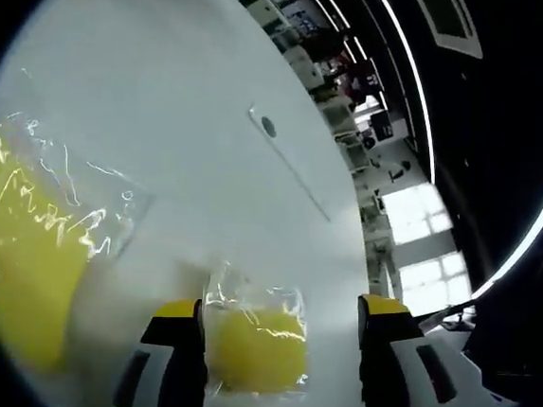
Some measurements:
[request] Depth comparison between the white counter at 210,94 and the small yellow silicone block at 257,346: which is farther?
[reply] white counter
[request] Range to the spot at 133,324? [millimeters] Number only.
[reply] 84
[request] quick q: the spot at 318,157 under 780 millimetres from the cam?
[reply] Yes
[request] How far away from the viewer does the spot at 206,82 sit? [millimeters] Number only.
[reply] 213
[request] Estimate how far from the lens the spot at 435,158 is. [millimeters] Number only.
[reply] 3693
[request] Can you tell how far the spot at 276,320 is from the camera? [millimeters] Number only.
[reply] 140
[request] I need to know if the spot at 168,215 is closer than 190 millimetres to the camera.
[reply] Yes
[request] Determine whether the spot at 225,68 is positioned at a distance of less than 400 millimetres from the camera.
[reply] Yes
